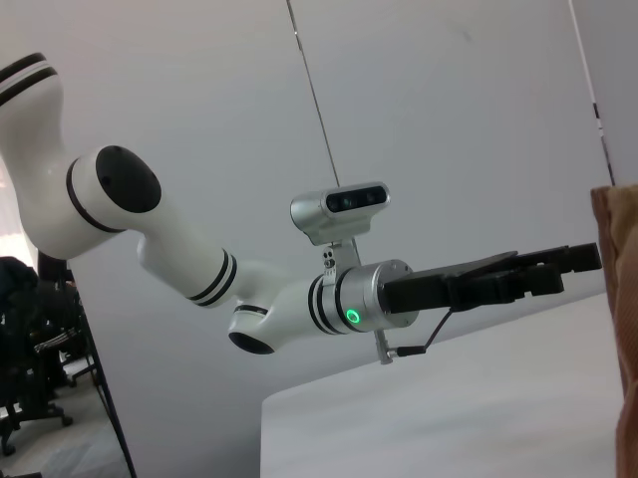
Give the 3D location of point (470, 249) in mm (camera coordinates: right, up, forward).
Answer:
(217, -14, 909)

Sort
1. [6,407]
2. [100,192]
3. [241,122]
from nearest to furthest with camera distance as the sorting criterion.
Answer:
[100,192] < [241,122] < [6,407]

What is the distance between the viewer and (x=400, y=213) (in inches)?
35.23

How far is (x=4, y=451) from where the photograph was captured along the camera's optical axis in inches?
129.31

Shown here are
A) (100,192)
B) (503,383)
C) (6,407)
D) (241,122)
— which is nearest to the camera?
(100,192)

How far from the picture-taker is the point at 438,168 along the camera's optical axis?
898 mm

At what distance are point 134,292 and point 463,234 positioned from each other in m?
0.485

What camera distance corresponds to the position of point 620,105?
2.857ft

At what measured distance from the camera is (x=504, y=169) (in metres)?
0.911

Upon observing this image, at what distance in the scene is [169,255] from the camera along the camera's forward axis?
1.819 feet

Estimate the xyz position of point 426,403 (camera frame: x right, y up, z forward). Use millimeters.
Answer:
(111, -181, 669)

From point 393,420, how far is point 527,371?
0.542ft

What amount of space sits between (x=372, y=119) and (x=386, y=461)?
50.1 cm

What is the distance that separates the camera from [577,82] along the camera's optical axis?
36.07 inches

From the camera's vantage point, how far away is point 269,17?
2.825 ft

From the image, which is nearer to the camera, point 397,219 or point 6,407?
point 397,219

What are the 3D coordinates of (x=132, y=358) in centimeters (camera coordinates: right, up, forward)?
(-27.2, -16.7, 85.2)

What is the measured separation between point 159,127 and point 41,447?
2.961 m

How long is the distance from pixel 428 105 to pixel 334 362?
404 mm

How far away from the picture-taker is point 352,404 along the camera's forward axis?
727 millimetres

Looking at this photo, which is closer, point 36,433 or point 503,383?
point 503,383

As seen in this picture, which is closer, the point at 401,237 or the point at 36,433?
the point at 401,237

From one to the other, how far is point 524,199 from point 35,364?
3315 mm
